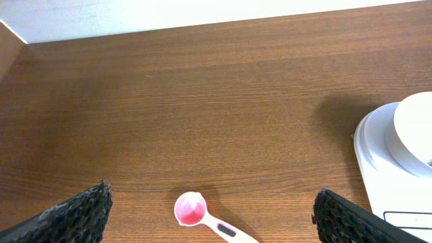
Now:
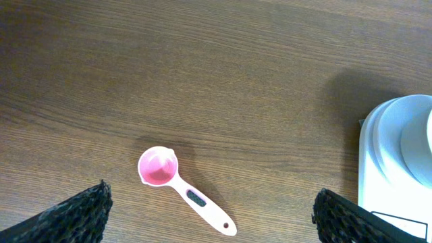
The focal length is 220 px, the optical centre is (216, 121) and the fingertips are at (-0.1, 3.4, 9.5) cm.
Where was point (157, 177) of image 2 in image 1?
[191, 218]
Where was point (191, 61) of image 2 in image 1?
[200, 120]
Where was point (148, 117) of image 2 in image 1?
[176, 172]
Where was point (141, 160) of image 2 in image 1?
[176, 206]
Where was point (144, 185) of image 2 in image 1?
[182, 229]
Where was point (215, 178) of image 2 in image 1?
[240, 211]
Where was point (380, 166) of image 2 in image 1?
[374, 166]
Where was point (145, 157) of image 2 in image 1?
[179, 203]
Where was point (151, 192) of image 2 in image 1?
[189, 233]
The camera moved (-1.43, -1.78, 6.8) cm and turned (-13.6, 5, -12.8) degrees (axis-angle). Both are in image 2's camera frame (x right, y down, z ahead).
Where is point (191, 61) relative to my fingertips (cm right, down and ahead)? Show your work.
Same point in image 1: (200, 120)
Lens distortion: small
With the camera's turn undone = (200, 120) rotated by (13.6, -5, 12.8) degrees = (186, 61)
Disparity in x = 186 - 191 = -5 px, too small to triangulate
Estimated depth: about 32.5 cm
Right of the camera = (x - centre x) * depth / focal length = (191 - 216) * 32.5 / 220 = -3.7 cm
Down from the camera = (y - centre y) * depth / focal length = (61 - 121) * 32.5 / 220 = -8.9 cm
Offset = (right, down, depth) - fingertips = (-3.7, -8.9, 32.5) - (-0.1, 3.4, 9.5) = (-3.6, -12.3, 23.0) cm
Between the fingers? no
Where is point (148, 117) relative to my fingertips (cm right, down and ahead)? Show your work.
Same point in image 1: (176, 172)
Lens distortion: small
With the camera's turn undone = (176, 172) rotated by (13.6, -5, 12.8) degrees = (152, 108)
Disparity in y = 108 - 117 = -9 px, too small to triangulate
Estimated depth: about 29.5 cm
Right of the camera = (x - centre x) * depth / focal length = (148 - 216) * 29.5 / 220 = -9.1 cm
Down from the camera = (y - centre y) * depth / focal length = (117 - 121) * 29.5 / 220 = -0.5 cm
Offset = (right, down, depth) - fingertips = (-9.1, -0.5, 29.5) - (-0.1, 3.4, 9.5) = (-9.0, -3.9, 20.0) cm
Between the fingers? no
